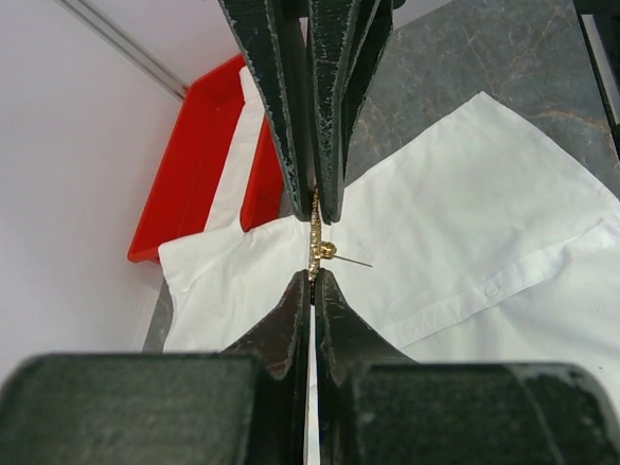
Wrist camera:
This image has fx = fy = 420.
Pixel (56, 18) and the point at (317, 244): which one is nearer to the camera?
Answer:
the point at (317, 244)
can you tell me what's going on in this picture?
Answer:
a small gold-coloured metal piece with a thin pin is held between black gripper fingers at the top and bottom, with white cloth, a red container and a grey surface behind it.
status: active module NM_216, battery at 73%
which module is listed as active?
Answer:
NM_216
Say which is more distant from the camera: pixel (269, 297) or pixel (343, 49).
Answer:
pixel (269, 297)
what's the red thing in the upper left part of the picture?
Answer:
a red plastic bin or tray
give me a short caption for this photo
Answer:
a small gold metal piece held between black grippers above a white cloth.
